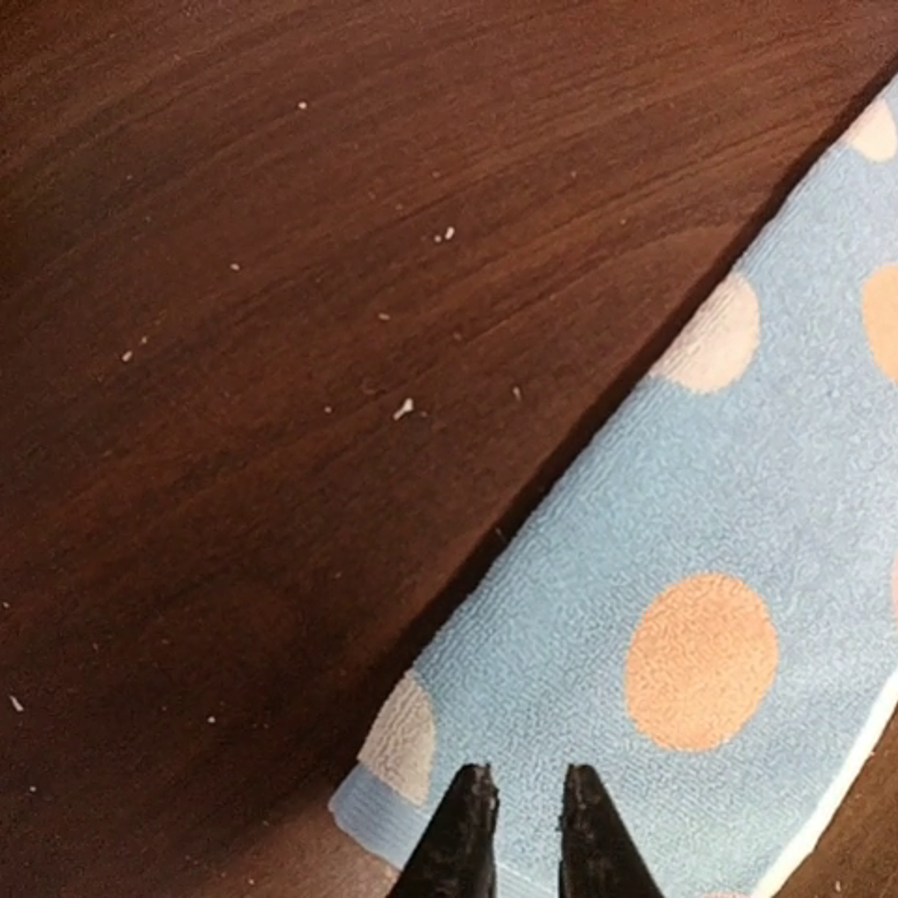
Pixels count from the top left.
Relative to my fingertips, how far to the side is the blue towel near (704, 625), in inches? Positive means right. 1.8
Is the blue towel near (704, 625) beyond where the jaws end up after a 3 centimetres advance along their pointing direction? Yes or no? Yes.
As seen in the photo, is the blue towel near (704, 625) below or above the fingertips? Above.
